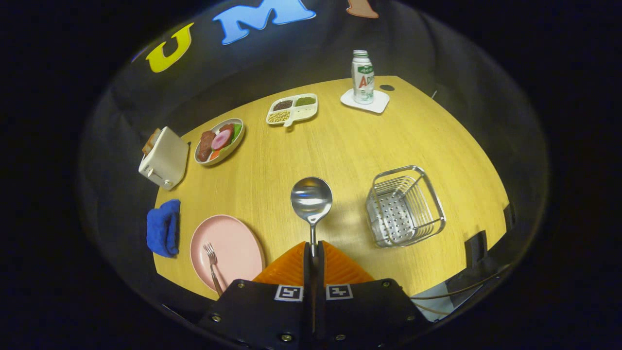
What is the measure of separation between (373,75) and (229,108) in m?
0.628

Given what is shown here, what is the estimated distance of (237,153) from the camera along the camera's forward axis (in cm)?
42.7

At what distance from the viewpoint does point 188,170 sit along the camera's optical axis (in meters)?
0.451

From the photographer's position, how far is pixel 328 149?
14.12 inches

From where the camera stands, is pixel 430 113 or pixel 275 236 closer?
pixel 275 236

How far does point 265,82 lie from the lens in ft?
1.725

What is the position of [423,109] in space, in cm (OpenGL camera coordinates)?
(35.4, 27.0, -37.7)

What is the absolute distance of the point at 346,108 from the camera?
43.3 centimetres

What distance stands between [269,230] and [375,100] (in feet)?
1.665

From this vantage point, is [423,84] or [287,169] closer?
[287,169]

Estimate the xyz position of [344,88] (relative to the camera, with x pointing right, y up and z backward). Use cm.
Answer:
(11.3, 41.0, -50.7)

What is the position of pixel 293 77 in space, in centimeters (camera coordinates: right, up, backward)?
(-9.0, 49.7, -52.7)

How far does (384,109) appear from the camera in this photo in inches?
15.73

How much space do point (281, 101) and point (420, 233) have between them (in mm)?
606

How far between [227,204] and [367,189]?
0.316m

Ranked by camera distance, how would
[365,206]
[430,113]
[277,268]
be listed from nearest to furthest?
[277,268], [365,206], [430,113]

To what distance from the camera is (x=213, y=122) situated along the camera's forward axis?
1.974 ft

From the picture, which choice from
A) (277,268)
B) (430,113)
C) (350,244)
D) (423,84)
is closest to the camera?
(277,268)

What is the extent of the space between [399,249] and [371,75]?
1.610 ft

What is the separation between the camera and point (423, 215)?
23.3cm

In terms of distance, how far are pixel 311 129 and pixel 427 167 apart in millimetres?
310

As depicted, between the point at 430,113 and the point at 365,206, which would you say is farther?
the point at 430,113

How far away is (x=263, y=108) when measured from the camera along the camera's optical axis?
54.1cm
